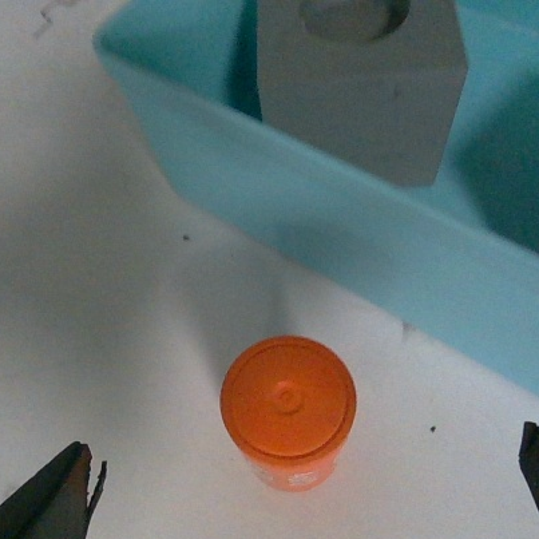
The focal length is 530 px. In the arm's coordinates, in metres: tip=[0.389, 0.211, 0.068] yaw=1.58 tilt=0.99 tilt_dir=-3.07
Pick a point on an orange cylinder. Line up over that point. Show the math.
Orange cylinder: at (286, 395)
Where the gripper would land: (289, 530)
Offset right in the image ≈ 0.000 m
Offset up in the image ≈ 0.035 m
Image right, in the arm's axes = (cos(yaw), sin(yaw)) = (cos(1.58), sin(1.58)) = (-0.009, 1.000)
Image up, in the arm's axes = (-sin(yaw), cos(yaw)) = (-1.000, -0.009)
Move = offset right * image right + offset up * image up = 0.000 * (-0.009, 1.000) + 0.035 * (-1.000, -0.009) = (-0.035, 0.000) m
New position = tip + move = (0.389, 0.211) + (-0.035, 0.000) = (0.354, 0.211) m
Distance to move = sqrt((-0.035)^2 + 0.000^2) = 0.035 m
Lined up before moving (within 0.02 m)? 0.035 >= 0.02, so no
